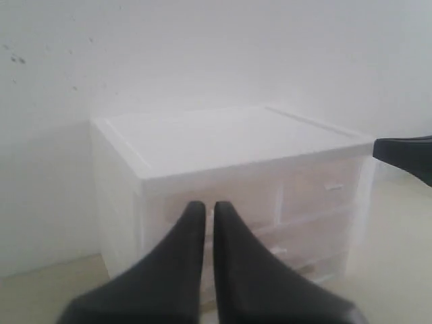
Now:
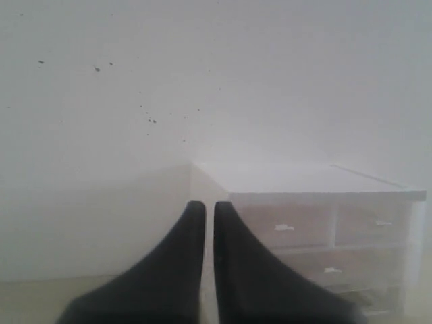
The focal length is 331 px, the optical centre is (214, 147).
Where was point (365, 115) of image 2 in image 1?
[305, 48]
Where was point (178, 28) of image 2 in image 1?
out of view
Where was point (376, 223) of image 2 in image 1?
[327, 184]
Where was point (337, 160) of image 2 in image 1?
[274, 105]
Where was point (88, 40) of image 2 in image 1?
out of view
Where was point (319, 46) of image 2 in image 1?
out of view
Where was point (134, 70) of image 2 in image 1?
out of view
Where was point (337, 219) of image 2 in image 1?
[285, 188]
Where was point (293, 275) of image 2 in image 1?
on the gripper
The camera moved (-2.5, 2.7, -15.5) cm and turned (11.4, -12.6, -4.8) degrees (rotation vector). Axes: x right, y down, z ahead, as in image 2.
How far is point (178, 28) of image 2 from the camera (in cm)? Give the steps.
Match in image 1: out of view, so can't triangulate
Depth by eye ≈ 59.7 cm
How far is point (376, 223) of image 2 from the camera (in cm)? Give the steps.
Match in image 1: (327, 184)
Lens distortion: small
Corrected for the turn = (327, 184) rotated by (-11.4, 12.6, 4.8) degrees = (418, 276)
Disparity in y = 276 - 223 = 53 px
Pixels from centre = 276 - 147 = 129 px
Depth = (focal length * move down - pixels from centre * move ahead) / disparity = (331 * 2.7 - 129 * (-15.5)) / 53 = (893.7 - (-1999.5)) / 53 = 2893.2 / 53 = 54.6 cm
